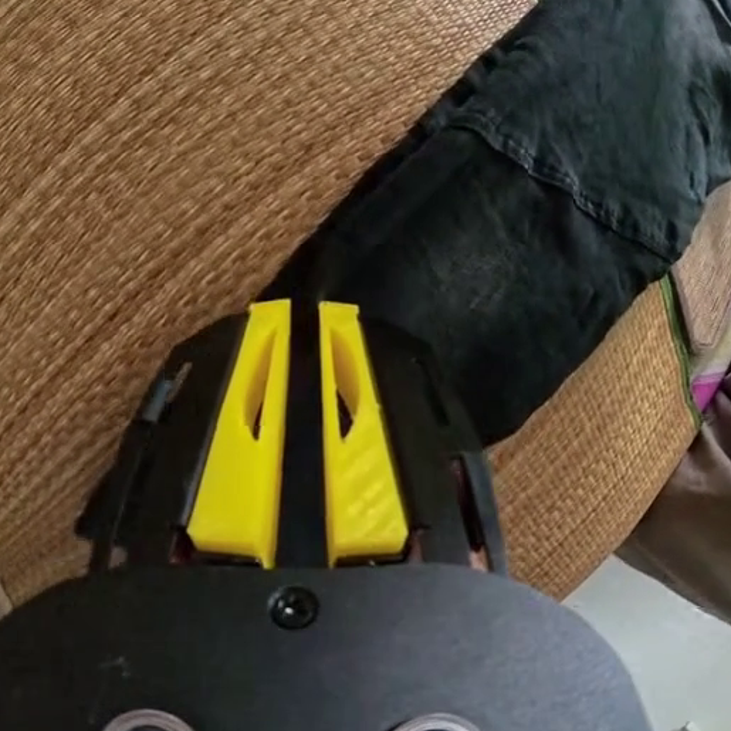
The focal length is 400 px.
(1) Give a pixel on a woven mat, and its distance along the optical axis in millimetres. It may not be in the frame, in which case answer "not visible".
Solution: column 46, row 33, 102 mm
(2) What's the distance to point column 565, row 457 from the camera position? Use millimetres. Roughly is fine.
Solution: 337 mm
